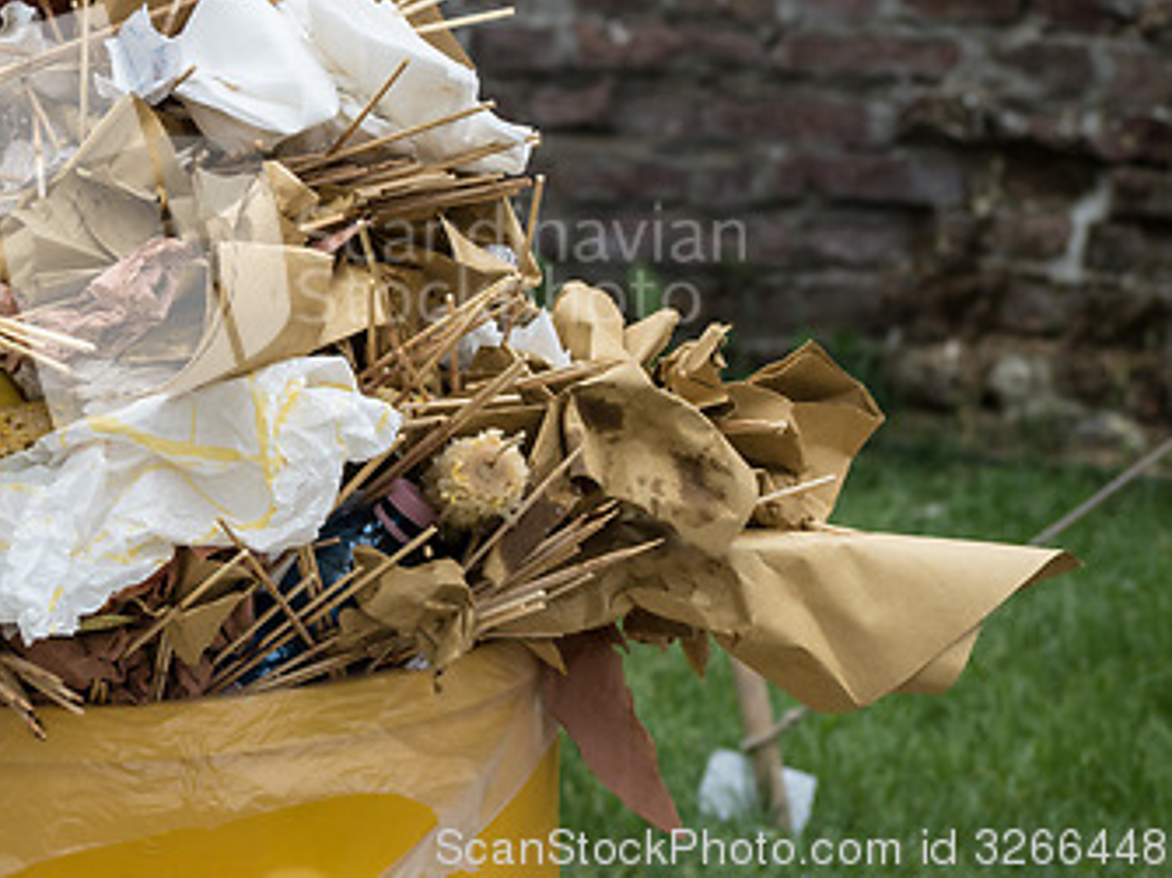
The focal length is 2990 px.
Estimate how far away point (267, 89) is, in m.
1.49
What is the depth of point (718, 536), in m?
1.47
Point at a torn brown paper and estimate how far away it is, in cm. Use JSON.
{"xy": [869, 610], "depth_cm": 150.4}
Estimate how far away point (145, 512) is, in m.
1.41
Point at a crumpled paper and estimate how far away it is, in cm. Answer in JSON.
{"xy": [148, 491], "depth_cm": 140.9}
